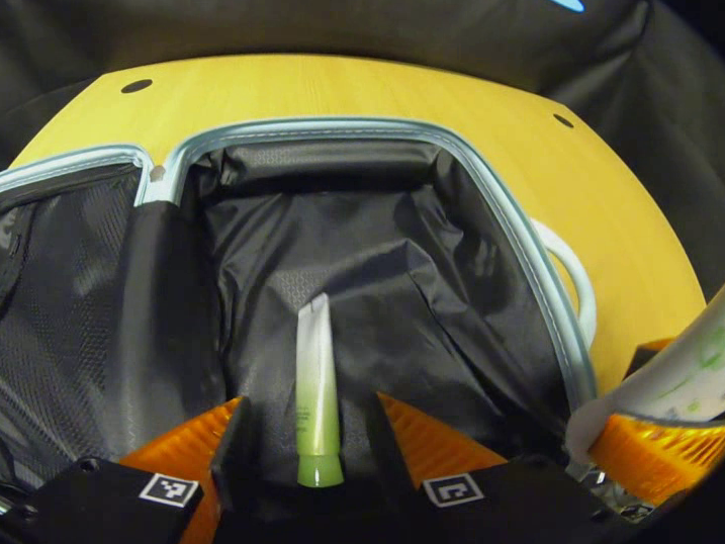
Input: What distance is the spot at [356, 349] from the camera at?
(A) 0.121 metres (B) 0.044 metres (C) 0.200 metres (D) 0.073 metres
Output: C
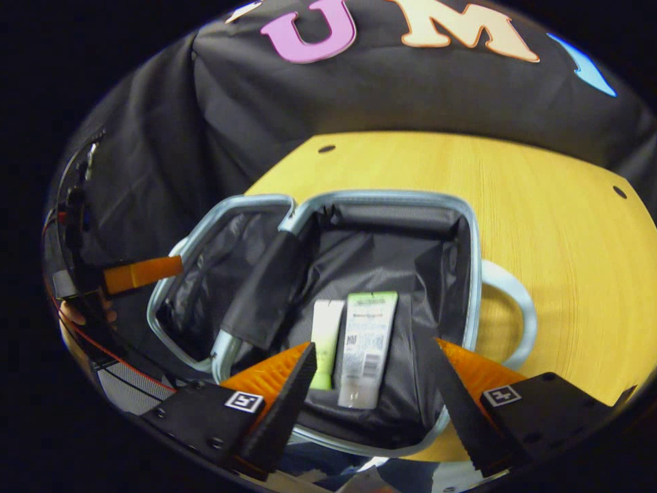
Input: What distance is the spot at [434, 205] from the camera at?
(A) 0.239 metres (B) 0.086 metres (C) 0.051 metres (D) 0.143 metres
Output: A
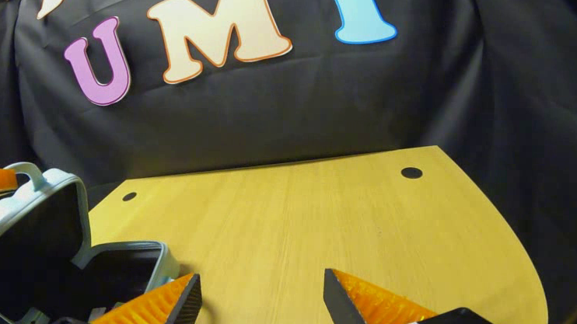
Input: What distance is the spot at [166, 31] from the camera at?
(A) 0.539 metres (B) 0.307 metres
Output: A
